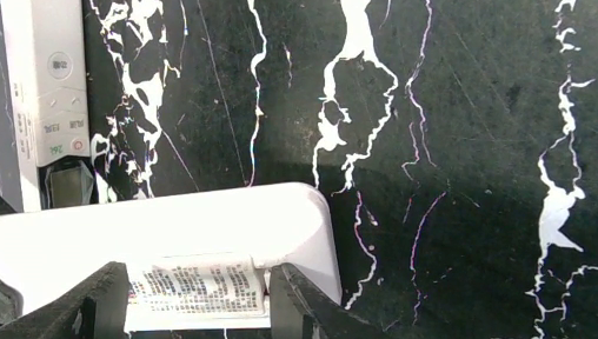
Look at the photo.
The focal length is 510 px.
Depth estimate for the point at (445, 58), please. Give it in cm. It's 13.9 cm away.
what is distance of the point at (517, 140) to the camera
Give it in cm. Somewhere near 13.3 cm.
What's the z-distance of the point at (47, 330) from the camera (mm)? Approximately 83 mm.
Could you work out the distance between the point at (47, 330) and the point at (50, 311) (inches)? Estimated: 0.5 in.
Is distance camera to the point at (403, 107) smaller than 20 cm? yes
